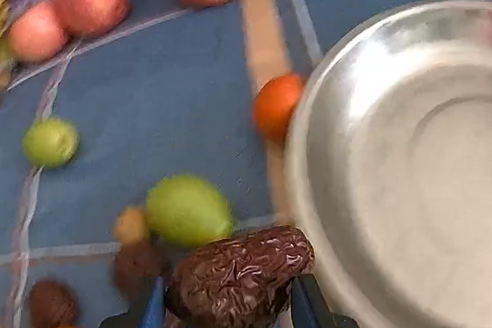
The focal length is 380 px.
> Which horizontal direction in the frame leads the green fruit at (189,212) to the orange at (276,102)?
right
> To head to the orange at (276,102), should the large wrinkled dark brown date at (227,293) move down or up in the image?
up
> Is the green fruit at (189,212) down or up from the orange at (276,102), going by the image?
down
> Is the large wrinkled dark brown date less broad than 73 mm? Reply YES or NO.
YES
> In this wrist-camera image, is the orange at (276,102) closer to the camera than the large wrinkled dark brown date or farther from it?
farther
